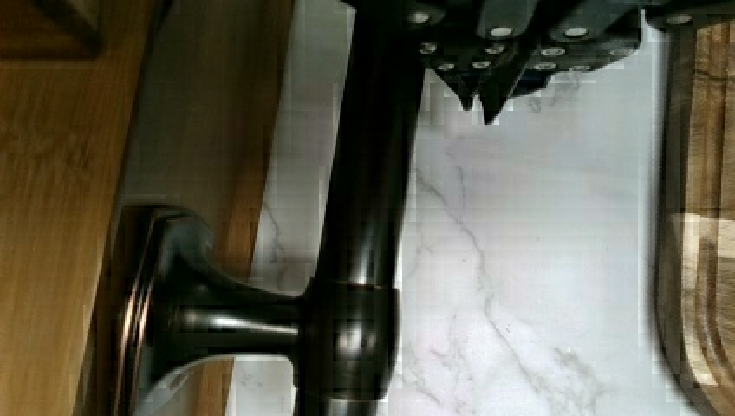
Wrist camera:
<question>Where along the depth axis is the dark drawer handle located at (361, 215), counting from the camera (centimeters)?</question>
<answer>It's about 11.3 centimeters away.</answer>
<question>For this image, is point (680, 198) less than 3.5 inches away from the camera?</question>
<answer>No</answer>
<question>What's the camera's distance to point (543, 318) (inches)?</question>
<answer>Maybe 8.5 inches.</answer>
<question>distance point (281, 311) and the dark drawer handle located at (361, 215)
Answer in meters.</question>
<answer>Roughly 0.027 meters in a straight line.</answer>
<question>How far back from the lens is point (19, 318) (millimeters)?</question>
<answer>Somewhere near 82 millimeters.</answer>
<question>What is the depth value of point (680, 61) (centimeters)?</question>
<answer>About 22.3 centimeters.</answer>
